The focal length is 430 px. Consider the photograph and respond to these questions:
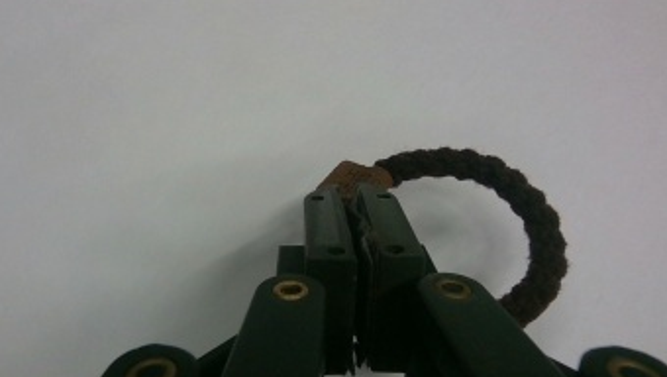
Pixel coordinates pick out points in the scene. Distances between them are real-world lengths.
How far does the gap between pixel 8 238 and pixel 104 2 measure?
0.385 ft

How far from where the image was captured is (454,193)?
0.497 feet

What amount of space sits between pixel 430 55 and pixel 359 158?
0.203ft

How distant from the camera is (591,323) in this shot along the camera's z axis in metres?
0.131

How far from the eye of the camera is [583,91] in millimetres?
180

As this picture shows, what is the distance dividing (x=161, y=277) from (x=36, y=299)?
0.125 ft

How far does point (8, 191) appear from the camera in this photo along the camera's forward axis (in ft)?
0.459

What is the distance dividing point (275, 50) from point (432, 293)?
13.9 centimetres

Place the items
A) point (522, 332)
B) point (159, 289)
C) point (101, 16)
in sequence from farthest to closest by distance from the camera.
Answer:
point (101, 16) → point (159, 289) → point (522, 332)

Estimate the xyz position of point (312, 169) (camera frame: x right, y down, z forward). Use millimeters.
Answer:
(-8, -7, 152)

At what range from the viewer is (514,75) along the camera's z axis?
182 millimetres

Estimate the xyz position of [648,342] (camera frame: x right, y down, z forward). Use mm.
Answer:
(93, 46, 130)

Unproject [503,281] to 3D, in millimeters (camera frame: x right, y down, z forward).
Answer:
(53, 29, 136)

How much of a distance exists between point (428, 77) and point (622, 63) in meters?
0.085

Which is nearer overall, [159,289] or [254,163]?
[159,289]

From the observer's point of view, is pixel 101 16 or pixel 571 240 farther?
pixel 101 16

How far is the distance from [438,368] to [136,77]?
6.23 inches

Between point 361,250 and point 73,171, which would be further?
point 73,171

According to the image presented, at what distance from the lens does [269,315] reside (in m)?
0.065

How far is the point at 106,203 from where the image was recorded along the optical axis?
140 millimetres

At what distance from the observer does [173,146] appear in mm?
154

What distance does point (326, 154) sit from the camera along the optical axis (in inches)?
6.16

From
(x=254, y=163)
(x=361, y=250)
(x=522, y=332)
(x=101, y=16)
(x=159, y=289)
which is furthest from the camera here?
(x=101, y=16)
